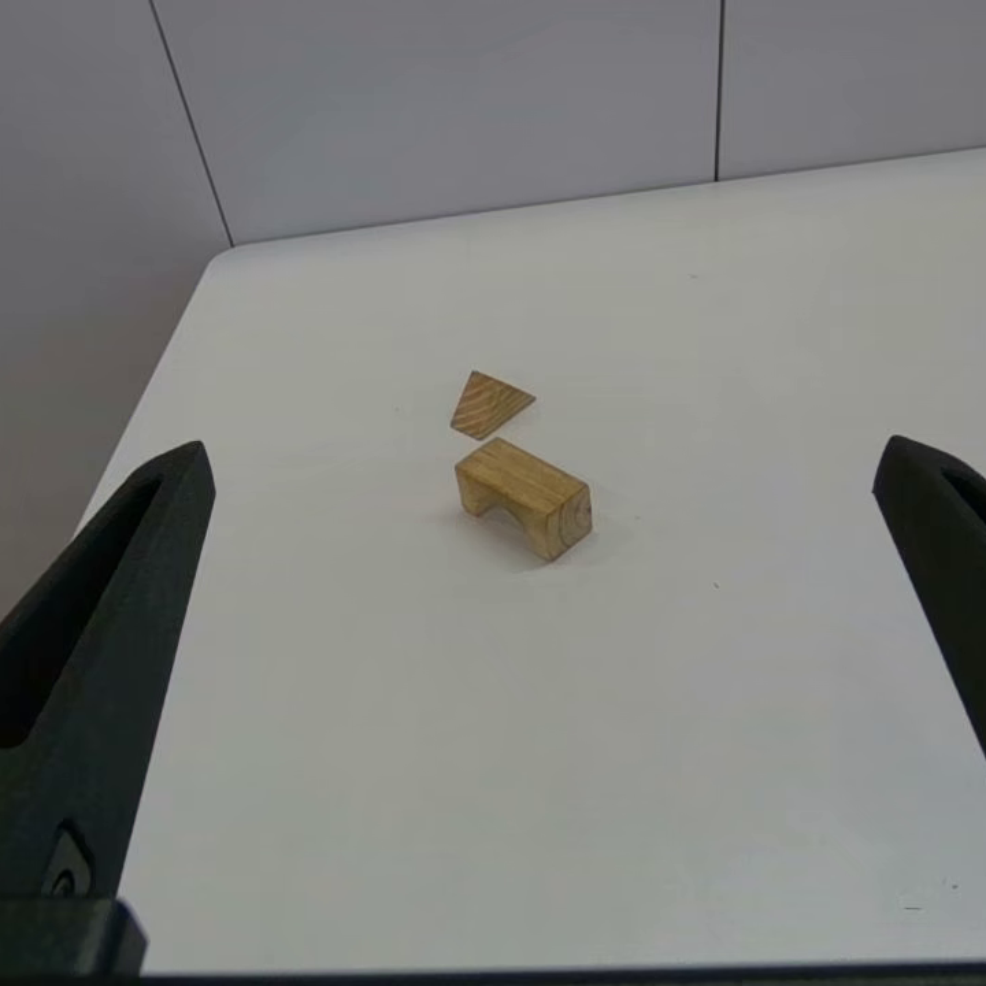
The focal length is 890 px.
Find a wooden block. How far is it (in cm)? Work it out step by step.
Pixel: (507, 481)
Opposite edges: (463, 459), (586, 534)
Span in the image = sqrt((586 - 463)^2 + (534 - 459)^2) = 144 px
Real span ≈ 6.8 cm
Depth = focal length * real span / span in the image = 890 * 6.8 / 144 = 42.0 cm
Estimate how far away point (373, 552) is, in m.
0.427
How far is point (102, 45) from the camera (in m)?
0.622
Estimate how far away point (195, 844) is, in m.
0.321
